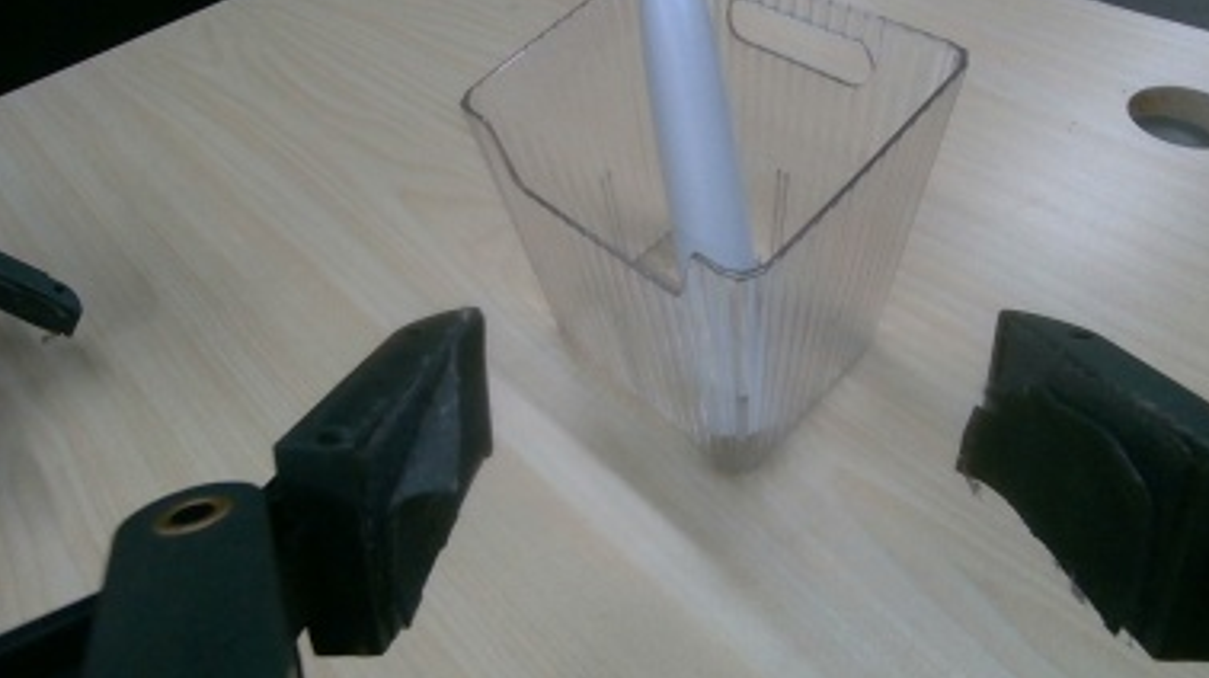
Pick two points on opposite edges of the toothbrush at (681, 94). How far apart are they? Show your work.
Physical size: about 2.3 cm
Opposite edges: (650, 100), (725, 87)
Size in the image = sqrt((725 - 650)^2 + (100 - 87)^2) = 76 px
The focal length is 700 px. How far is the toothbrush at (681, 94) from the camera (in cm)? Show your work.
Depth = focal length * physical size / size in the image = 700 * 2.3 / 76 = 21.2 cm
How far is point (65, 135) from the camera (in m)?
0.389
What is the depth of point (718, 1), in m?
0.220
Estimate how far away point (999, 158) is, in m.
0.321
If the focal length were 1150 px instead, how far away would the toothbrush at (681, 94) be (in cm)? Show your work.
Depth = focal length * physical size / size in the image = 1150 * 2.3 / 76 = 34.8 cm
